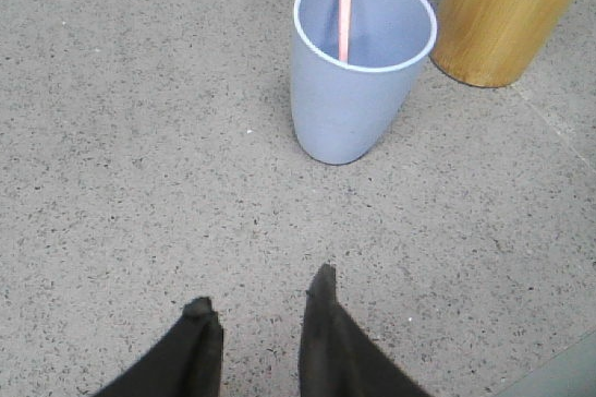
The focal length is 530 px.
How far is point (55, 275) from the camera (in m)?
0.322
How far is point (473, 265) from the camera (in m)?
0.341
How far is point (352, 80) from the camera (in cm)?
27.9
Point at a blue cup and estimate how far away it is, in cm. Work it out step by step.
Location: (344, 103)
Edge pixels: (291, 70), (420, 70)
Size in the image = 420 - 291 = 129 px
Actual size ~ 7.2 cm
Depth = focal length * actual size / size in the image = 530 * 7.2 / 129 = 29.6 cm
